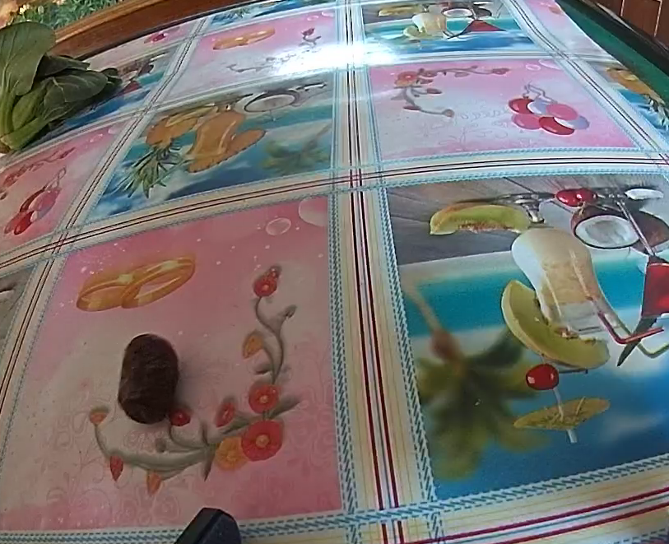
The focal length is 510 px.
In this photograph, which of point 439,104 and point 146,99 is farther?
point 146,99

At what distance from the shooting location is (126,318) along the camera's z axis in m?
0.175

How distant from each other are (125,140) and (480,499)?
0.289 meters

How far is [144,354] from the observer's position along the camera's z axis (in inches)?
5.49

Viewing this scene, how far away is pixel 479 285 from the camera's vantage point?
155 millimetres

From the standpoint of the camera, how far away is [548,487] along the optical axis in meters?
0.103

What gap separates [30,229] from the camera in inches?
9.67

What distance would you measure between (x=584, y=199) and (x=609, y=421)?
100 millimetres

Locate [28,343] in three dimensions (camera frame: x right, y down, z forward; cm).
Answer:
(-12.6, 2.1, 17.8)

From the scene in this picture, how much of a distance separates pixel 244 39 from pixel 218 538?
398mm

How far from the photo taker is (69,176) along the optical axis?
280 millimetres

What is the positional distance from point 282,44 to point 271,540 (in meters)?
0.365

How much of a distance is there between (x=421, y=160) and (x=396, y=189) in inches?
0.98

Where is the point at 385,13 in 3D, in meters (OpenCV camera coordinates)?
(0.030, -0.221, 0.391)

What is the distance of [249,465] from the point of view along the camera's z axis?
0.406ft

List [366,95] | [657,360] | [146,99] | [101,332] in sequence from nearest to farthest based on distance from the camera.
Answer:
[657,360]
[101,332]
[366,95]
[146,99]

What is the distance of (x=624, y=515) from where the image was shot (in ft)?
0.306

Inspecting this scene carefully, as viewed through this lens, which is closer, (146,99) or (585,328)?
(585,328)

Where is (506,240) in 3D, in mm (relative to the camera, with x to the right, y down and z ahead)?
(58, -12, 168)

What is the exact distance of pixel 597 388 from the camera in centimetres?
12.0

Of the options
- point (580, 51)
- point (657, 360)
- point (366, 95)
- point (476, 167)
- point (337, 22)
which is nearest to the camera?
point (657, 360)

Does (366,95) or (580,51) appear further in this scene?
(580,51)

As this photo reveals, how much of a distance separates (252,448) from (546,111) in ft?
0.706
